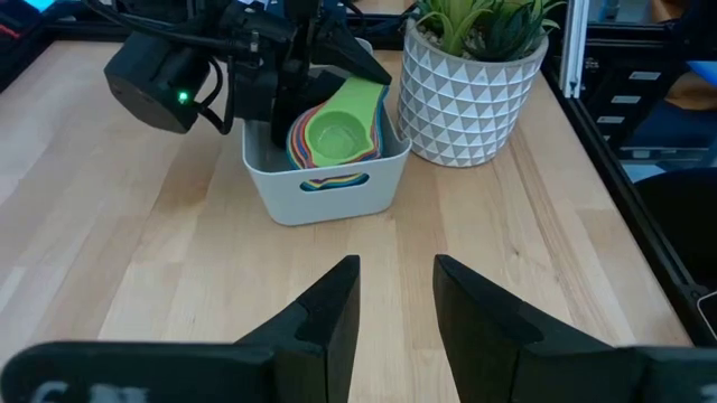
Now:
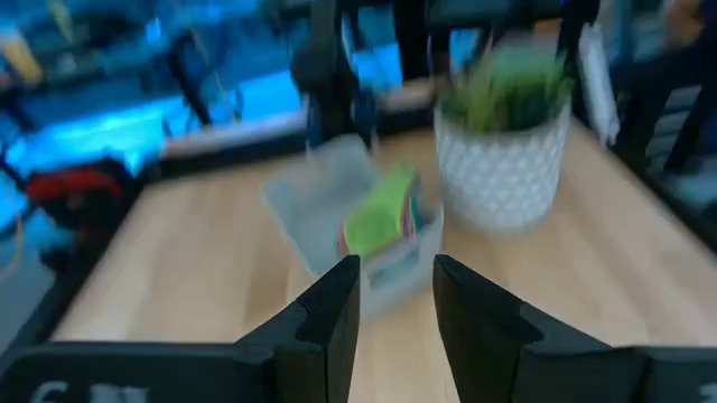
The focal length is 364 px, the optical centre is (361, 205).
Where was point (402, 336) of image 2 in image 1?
[325, 249]
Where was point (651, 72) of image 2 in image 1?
[622, 46]
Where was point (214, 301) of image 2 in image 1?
[125, 183]
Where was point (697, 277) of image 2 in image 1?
[607, 239]
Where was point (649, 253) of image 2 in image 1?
[573, 212]
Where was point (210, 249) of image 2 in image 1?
[128, 127]
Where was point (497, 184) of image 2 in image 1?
[454, 114]
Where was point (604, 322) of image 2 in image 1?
[518, 266]
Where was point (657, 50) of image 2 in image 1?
[633, 27]
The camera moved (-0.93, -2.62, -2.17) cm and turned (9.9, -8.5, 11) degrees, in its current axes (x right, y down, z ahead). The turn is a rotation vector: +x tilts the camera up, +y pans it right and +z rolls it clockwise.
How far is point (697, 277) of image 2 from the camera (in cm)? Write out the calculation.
In image 1: (607, 239)
Lens distortion: small
Without the rotation = (607, 239) rotated by (-9.9, 8.5, -11) degrees = (711, 251)
Shift in y = 251 - 277 = -26 px
Pixels from centre = 251 - 205 = 46 px
Depth = (focal length * move down - pixels from centre * move ahead) / shift = (364 * (-2.62) - 46 * (-2.17)) / (-26) = (-953.68 - (-99.82)) / (-26) = -853.86 / (-26) = 32.8 cm
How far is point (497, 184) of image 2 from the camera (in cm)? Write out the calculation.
In image 1: (454, 114)
Lens distortion: small
Without the rotation = (454, 114) rotated by (-9.9, 8.5, -11) degrees = (496, 154)
Shift in y = 154 - 184 = -30 px
Pixels from centre = 154 - 205 = -51 px
Depth = (focal length * move down - pixels from centre * move ahead) / shift = (364 * (-2.62) - (-51) * (-2.17)) / (-30) = (-953.68 - 110.67) / (-30) = -1064.35 / (-30) = 35.5 cm
